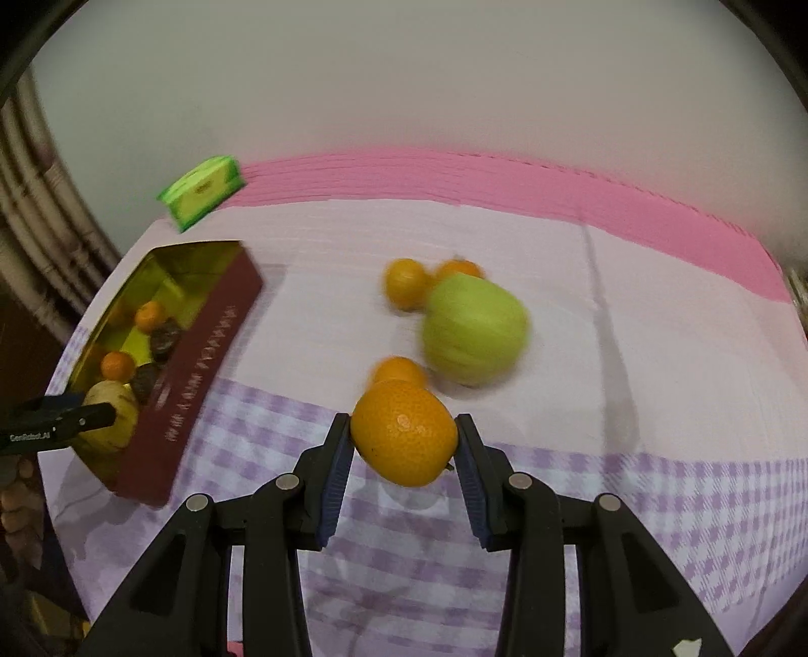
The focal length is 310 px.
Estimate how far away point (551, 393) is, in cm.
18.8
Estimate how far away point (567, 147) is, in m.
0.32
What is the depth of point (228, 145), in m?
0.42
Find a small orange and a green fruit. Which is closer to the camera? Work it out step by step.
Small orange: pixel (408, 281), depth ~ 21.4 cm
Green fruit: pixel (475, 331), depth ~ 15.4 cm
Comparison: 15.4 < 21.4
Answer: green fruit
